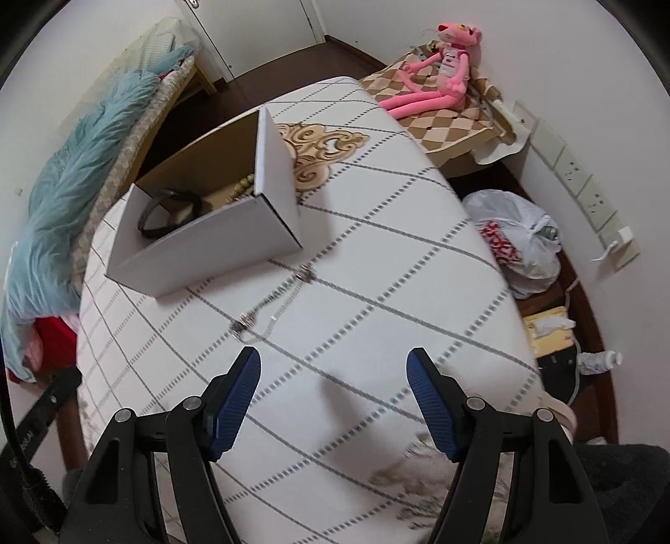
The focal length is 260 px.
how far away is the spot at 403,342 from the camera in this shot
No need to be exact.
16 centimeters

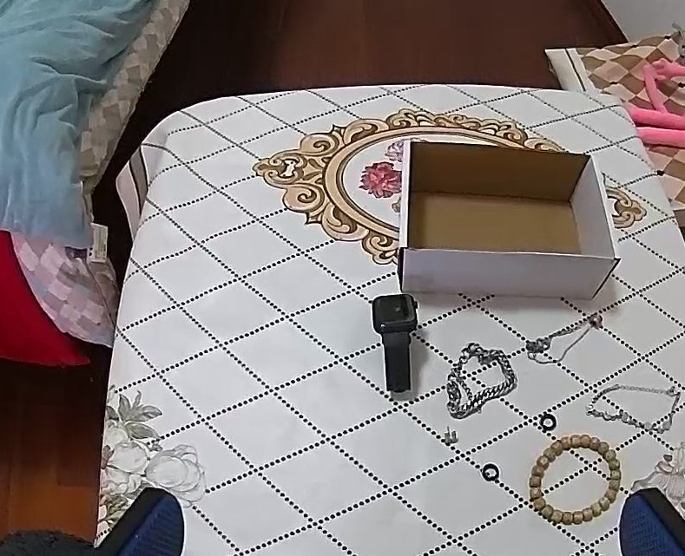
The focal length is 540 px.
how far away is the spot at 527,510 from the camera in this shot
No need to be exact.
36 centimeters

